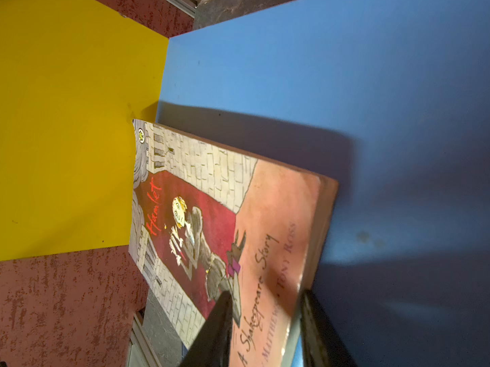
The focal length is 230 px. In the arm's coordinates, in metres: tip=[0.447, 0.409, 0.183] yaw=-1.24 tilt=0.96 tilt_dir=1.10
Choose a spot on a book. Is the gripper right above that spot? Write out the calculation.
Book: pixel (231, 213)
Going straight down, the gripper lands at: (274, 300)
Error right in the image ≈ -0.027 m
Error up in the image ≈ 0.036 m
Image right, in the arm's axes = (cos(yaw), sin(yaw)) = (cos(-1.24), sin(-1.24)) = (0.325, -0.946)
Image up, in the arm's axes = (-sin(yaw), cos(yaw)) = (0.946, 0.325)
Move = error right × image right + error up × image up = -0.027 × (0.325, -0.946) + 0.036 × (0.946, 0.325) = (0.025, 0.037) m
New position = tip + move = (0.447, 0.409) + (0.025, 0.037) = (0.472, 0.446) m
Length of the move = √(0.025² + 0.037²) = 0.045 m
Lined up (within 0.02 m)? 0.045 ≥ 0.02, so no
